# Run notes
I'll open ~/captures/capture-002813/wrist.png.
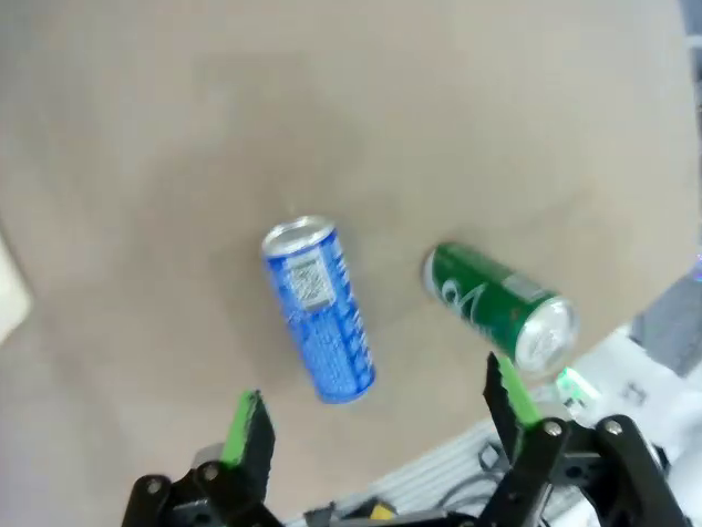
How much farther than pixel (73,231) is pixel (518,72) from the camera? Around 6.4 cm
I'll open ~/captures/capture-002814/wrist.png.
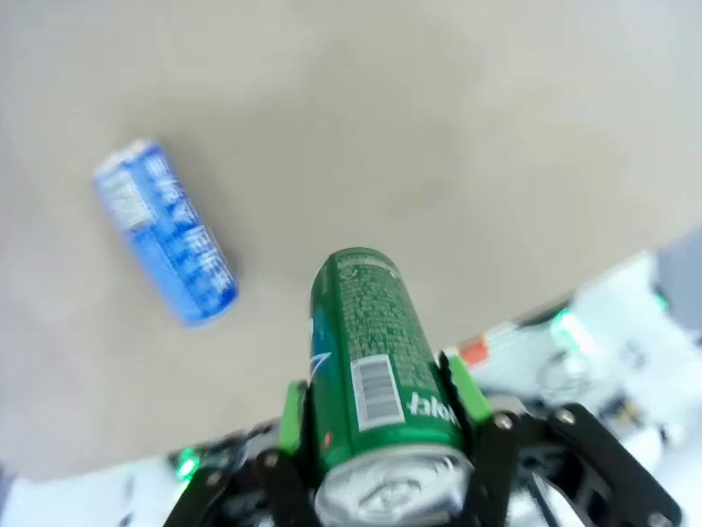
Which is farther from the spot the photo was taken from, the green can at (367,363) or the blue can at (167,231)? The blue can
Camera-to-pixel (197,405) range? Around 39.4 cm
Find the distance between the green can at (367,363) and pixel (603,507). Around 8.4 cm
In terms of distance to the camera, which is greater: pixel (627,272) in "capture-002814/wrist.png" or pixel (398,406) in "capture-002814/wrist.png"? Pixel (627,272) in "capture-002814/wrist.png"
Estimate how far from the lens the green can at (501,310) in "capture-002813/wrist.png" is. Around 24.0 cm
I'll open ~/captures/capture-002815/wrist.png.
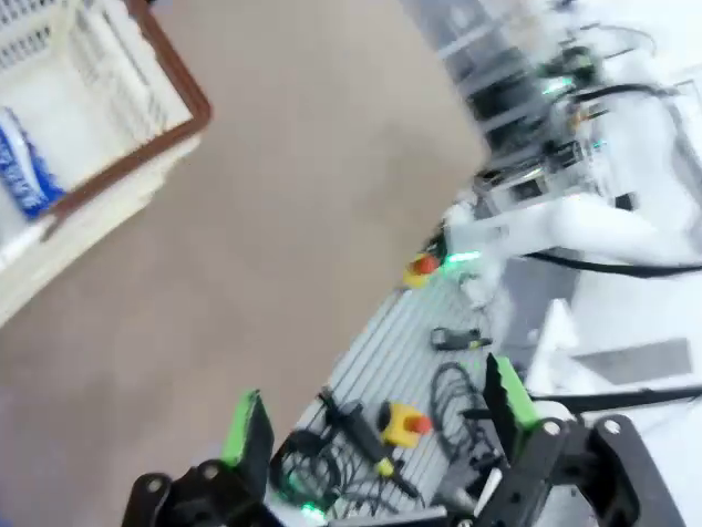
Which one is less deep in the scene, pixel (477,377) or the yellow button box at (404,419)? The yellow button box at (404,419)
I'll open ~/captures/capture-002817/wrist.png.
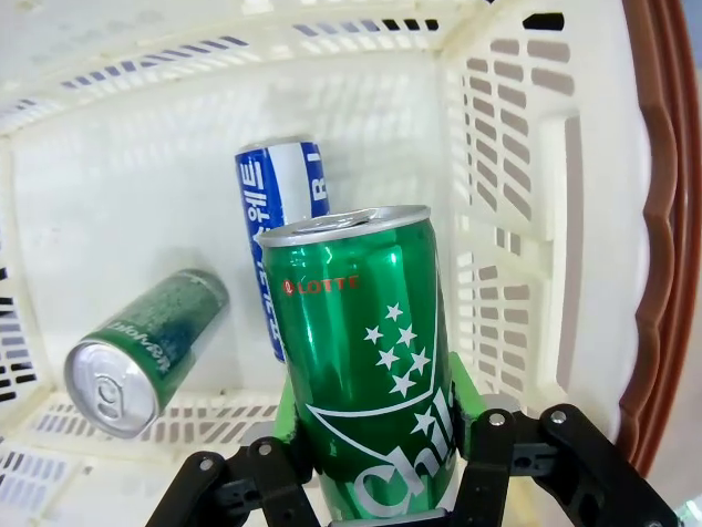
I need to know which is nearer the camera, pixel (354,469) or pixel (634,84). Pixel (634,84)
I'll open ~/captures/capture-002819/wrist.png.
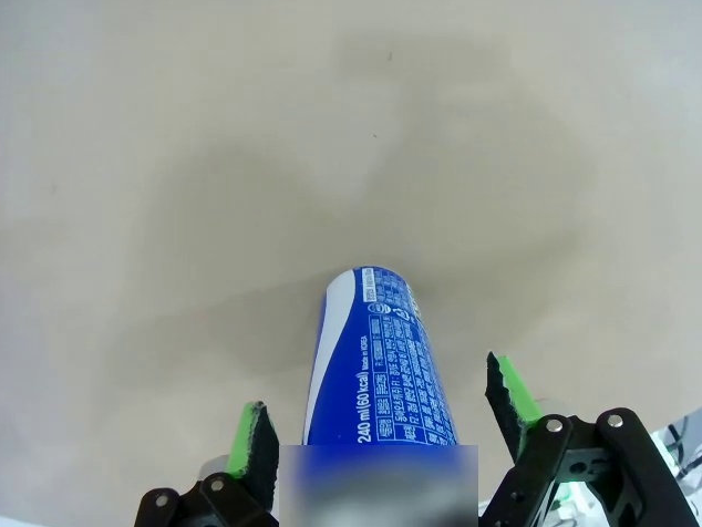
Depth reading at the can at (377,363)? Around 11.7 cm
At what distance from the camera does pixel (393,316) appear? Around 15.6 cm
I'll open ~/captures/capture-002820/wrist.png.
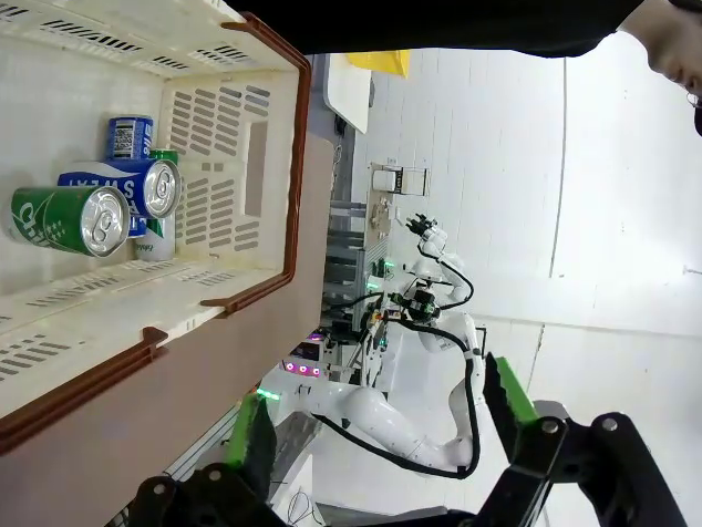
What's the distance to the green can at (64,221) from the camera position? Around 23.5 cm
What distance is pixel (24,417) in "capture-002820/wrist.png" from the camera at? Around 12.8 cm
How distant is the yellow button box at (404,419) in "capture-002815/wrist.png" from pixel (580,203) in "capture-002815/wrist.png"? Around 57.7 cm
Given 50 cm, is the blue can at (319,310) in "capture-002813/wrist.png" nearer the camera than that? Yes
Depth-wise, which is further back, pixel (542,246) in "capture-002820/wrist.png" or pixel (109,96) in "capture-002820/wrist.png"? Pixel (542,246) in "capture-002820/wrist.png"
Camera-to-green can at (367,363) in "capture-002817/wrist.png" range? Around 9.8 cm
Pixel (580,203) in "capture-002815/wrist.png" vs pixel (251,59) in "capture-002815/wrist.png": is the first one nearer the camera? No
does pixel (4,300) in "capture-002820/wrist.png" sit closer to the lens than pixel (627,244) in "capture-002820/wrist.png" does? Yes
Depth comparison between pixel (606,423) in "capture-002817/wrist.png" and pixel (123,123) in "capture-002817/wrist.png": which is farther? Pixel (123,123) in "capture-002817/wrist.png"
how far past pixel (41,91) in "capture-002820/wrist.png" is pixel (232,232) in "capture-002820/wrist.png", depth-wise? Around 17.9 cm
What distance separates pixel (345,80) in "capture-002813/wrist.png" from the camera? Around 27.2 cm
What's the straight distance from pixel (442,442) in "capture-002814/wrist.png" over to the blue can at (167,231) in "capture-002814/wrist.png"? Around 21.2 cm
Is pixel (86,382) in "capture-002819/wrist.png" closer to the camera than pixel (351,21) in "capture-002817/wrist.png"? No
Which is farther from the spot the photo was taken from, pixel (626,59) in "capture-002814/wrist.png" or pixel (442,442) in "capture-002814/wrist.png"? Pixel (626,59) in "capture-002814/wrist.png"
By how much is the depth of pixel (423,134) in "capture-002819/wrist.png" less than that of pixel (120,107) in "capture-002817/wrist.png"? 6.2 cm
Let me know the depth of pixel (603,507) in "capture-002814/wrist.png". Around 7.3 cm
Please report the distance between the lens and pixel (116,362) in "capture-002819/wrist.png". Around 23.7 cm
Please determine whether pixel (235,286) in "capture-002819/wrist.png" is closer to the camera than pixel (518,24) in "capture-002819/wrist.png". No
